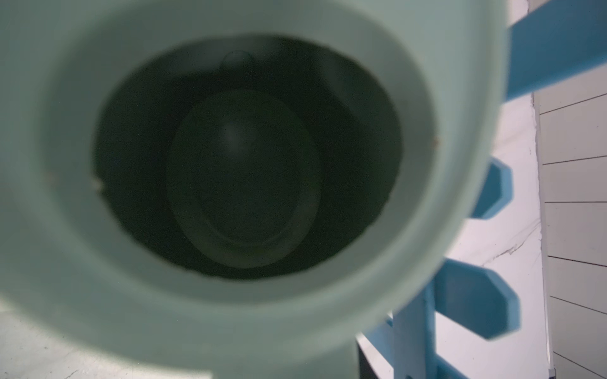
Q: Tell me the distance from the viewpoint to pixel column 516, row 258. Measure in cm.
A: 29.2 cm.
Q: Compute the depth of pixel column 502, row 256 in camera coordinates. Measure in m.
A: 0.287 m.
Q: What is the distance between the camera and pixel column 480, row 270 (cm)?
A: 7.3 cm.
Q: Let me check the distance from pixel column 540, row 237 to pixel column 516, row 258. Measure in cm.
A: 5.5 cm.
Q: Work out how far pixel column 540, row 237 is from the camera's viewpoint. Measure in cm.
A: 30.4 cm.
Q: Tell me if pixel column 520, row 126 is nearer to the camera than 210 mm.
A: No.
